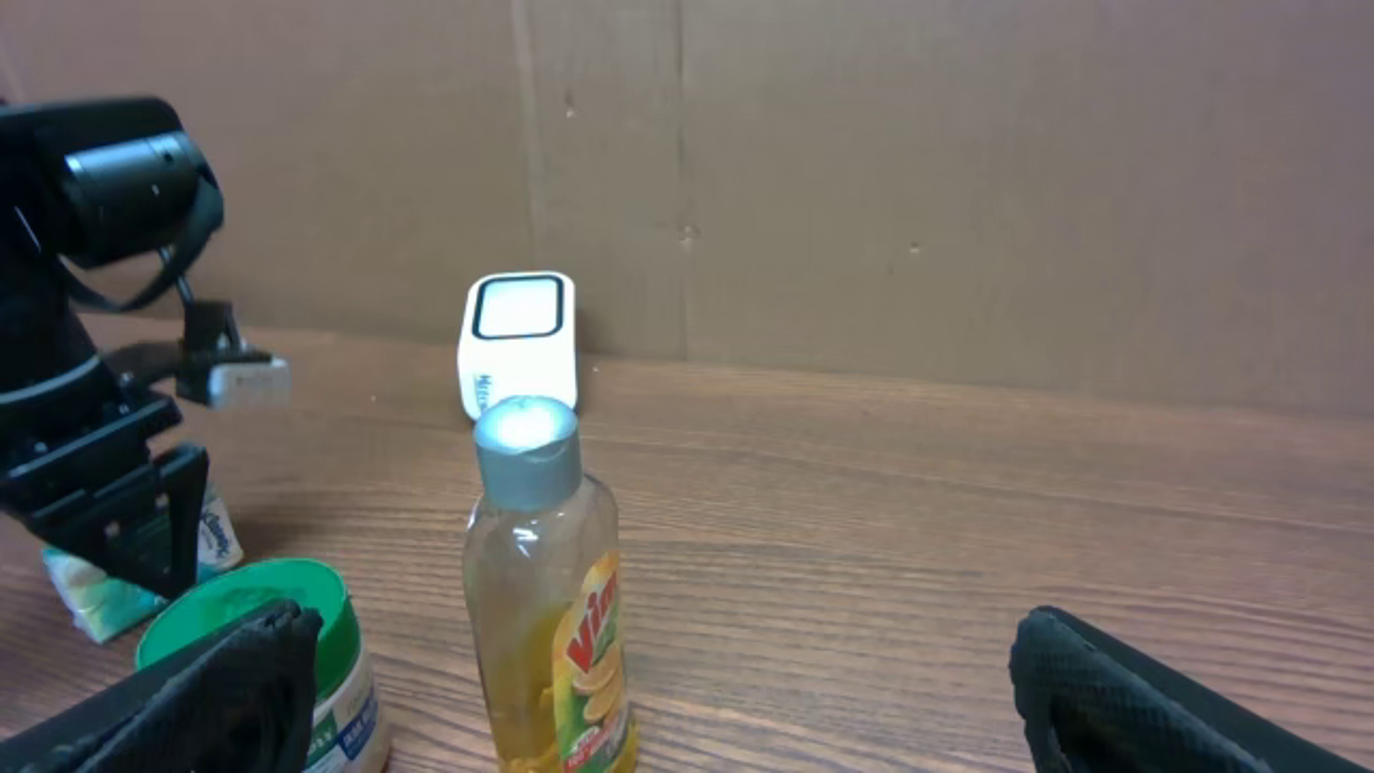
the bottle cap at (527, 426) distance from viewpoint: 20.6 centimeters
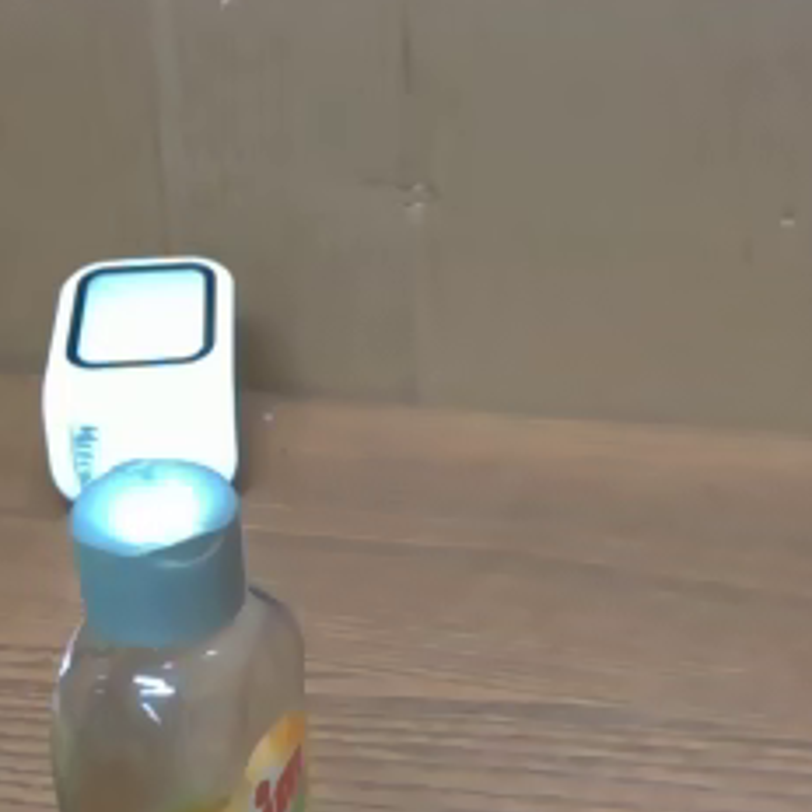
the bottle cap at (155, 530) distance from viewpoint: 20.3 centimeters
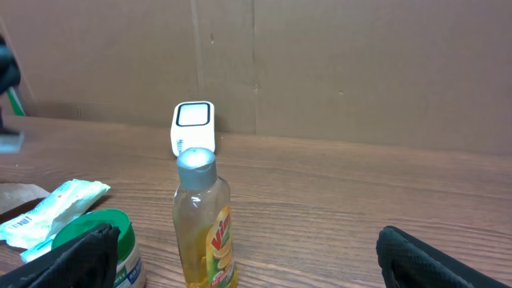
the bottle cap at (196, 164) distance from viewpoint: 20.3 centimeters
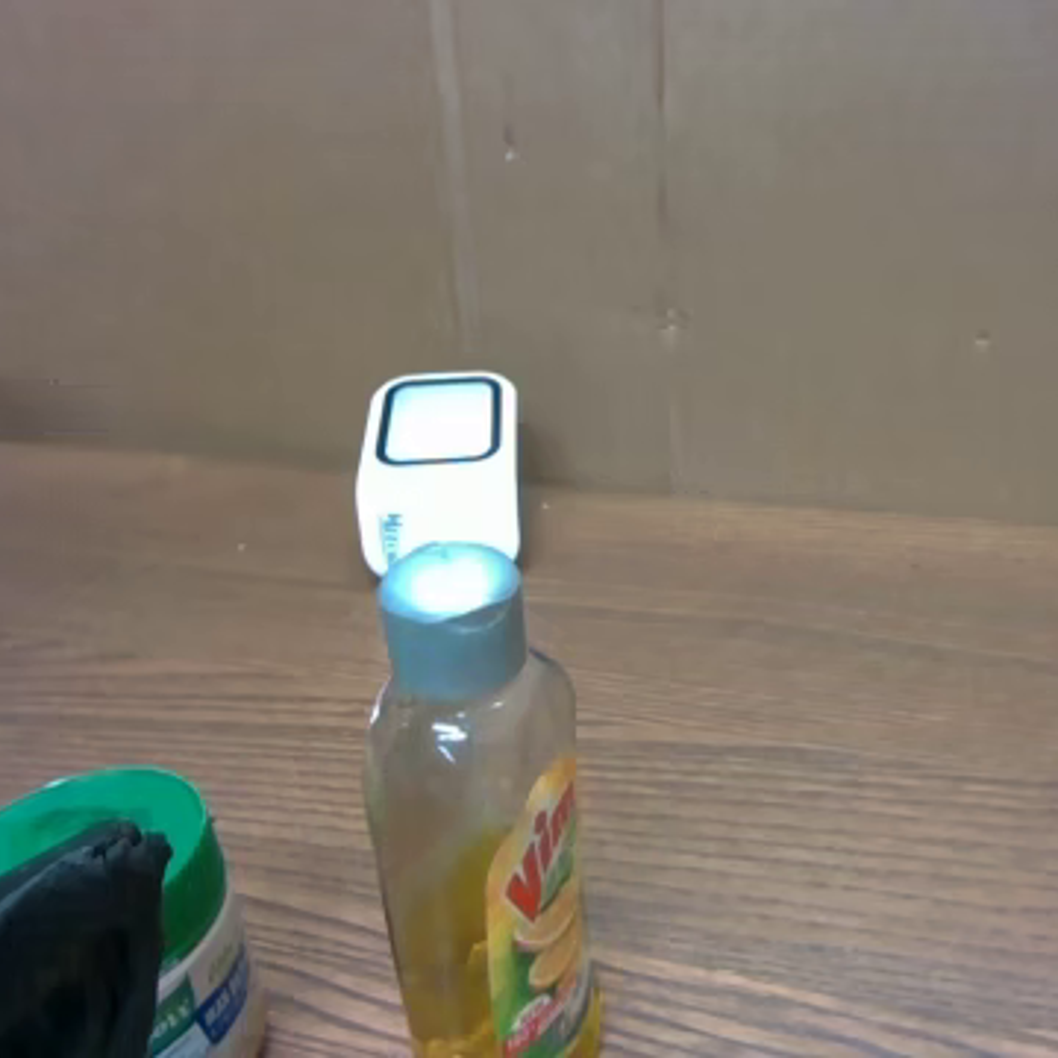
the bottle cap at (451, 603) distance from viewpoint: 20.3 centimeters
